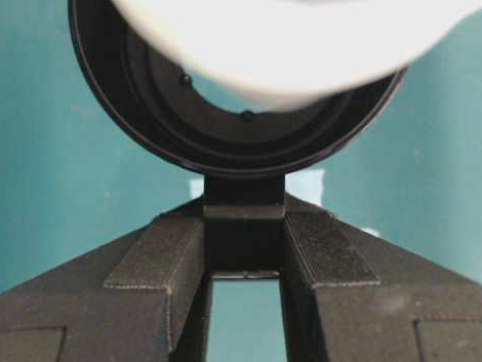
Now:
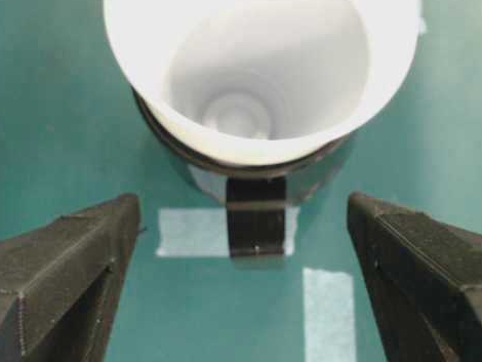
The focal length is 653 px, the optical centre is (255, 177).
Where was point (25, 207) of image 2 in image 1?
[31, 205]
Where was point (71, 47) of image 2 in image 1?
[50, 26]
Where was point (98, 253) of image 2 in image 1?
on the gripper
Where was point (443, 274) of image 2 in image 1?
on the gripper
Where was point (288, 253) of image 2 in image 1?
hidden
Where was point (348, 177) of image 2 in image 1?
[359, 151]
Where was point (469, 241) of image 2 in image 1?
on the gripper
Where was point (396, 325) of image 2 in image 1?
on the gripper
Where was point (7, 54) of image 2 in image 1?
out of view
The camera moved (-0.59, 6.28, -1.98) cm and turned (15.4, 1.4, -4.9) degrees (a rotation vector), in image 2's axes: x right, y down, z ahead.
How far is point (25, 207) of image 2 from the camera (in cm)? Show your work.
Match in image 1: (31, 205)
Lens distortion: small
Corrected for the turn = (31, 205) rotated by (-15.4, -1.4, 4.9) degrees = (-7, 367)
Shift in y = 367 - 207 = 160 px
Pixels from centre = 367 - 177 = 190 px
Depth = (focal length × move down - pixels from centre × move ahead) / shift = (653 × 6.28 - 190 × (-1.98)) / 160 = (4100.84 - (-376.2)) / 160 = 4477.04 / 160 = 28.0 cm
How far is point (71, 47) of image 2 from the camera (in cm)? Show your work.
Match in image 1: (50, 26)
Lens distortion: small
Corrected for the turn = (50, 26) rotated by (-15.4, -1.4, 4.9) degrees = (44, 186)
Shift in y = 186 - 47 = 139 px
Pixels from centre = 186 - 177 = 9 px
Depth = (focal length × move down - pixels from centre × move ahead) / shift = (653 × 6.28 - 9 × (-1.98)) / 139 = (4100.84 - (-17.82)) / 139 = 4118.66 / 139 = 29.6 cm
